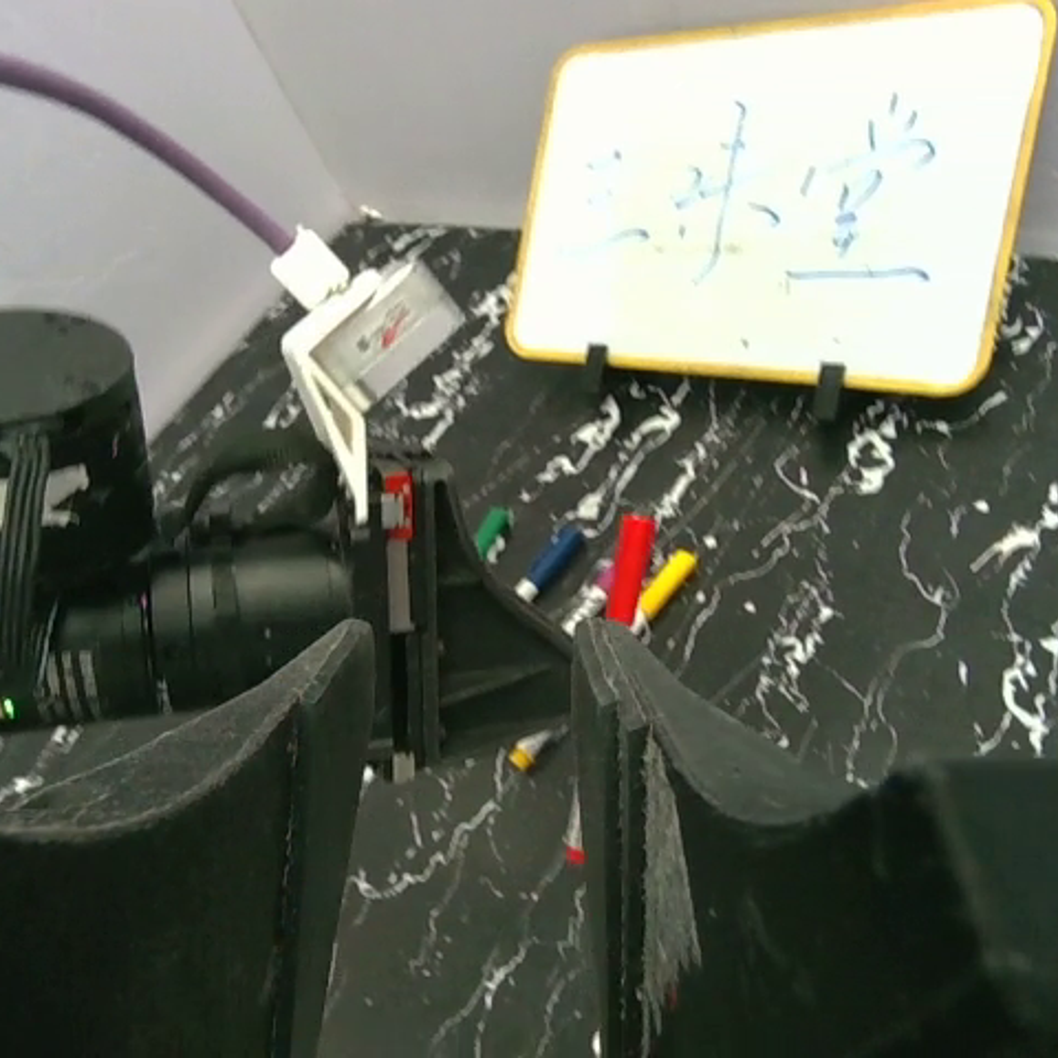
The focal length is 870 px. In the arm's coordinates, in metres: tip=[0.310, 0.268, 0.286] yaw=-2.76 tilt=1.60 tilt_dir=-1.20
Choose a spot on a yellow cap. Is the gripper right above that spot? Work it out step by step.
Yellow cap: pixel (682, 563)
Going straight down, the gripper lands at: (736, 998)
Error right in the image ≈ 0.010 m, ignoring height (the point only appears left of the landing spot because of the viewpoint)
Error up in the image ≈ 0.207 m
Image right, in the arm's axes = (cos(yaw), sin(yaw)) = (cos(-2.76), sin(-2.76)) = (-0.928, -0.372)
Image up, in the arm's axes = (-sin(yaw), cos(yaw)) = (0.372, -0.928)
Move = error right · image right + error up · image up = 0.010 · (-0.928, -0.372) + 0.207 · (0.372, -0.928) = (0.068, -0.196) m
Goal = tip + move = (0.310, 0.268) + (0.068, -0.196) = (0.378, 0.072) m
Length of the move = √(0.068² + (-0.196)²) = 0.207 m
Lined up (within 0.02 m)? 0.207 ≥ 0.02, so no
